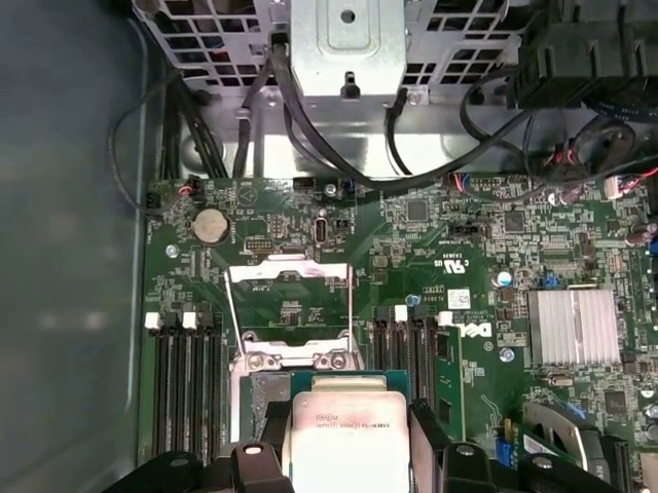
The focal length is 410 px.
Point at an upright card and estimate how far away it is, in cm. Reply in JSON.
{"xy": [448, 374], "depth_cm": 21.1}
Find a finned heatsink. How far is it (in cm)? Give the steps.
Position in the image: (563, 327)
Opposite edges: (530, 329), (616, 326)
Span in the image = √((616 − 530)² + (329 − 326)²) = 86 px
Real span ≈ 4.7 cm
Distance from the camera = focal length × real span / span in the image = 410 × 4.7 / 86 = 22.4 cm
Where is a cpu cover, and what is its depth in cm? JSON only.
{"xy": [287, 269], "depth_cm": 23.8}
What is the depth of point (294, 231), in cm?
24.3
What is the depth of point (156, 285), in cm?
23.9
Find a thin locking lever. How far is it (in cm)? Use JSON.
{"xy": [234, 317], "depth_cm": 22.9}
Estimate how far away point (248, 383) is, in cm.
23.0
